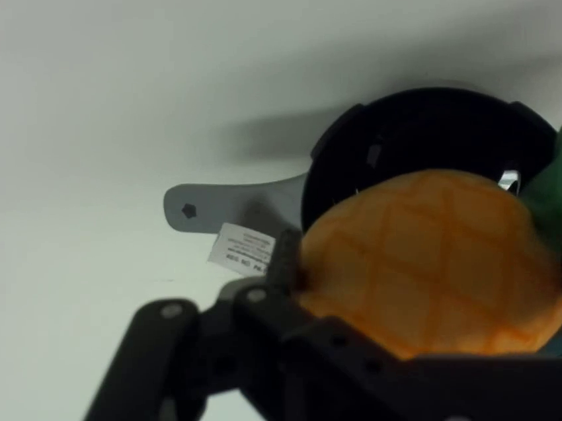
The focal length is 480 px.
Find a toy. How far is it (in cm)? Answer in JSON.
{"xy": [433, 256], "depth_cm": 14.3}
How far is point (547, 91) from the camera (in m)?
0.265
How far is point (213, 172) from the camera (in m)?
0.297
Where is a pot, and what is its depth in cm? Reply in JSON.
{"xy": [433, 123], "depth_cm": 18.8}
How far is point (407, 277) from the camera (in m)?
0.141
